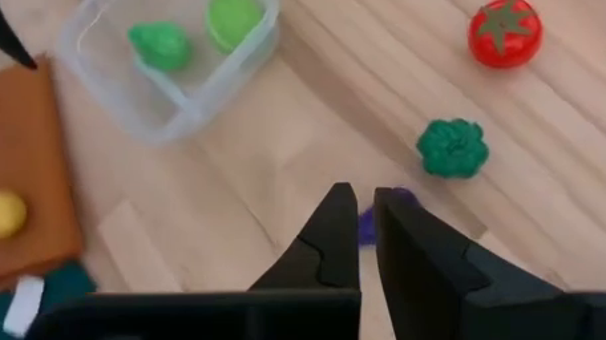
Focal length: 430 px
hand move to the red tomato	right 13.0 cm, up 1.6 cm, forward 23.0 cm
the dark green toy at pixel 453,149 L/R	right
end effector to the dark green toy at pixel 453,149 axial	18.2 cm
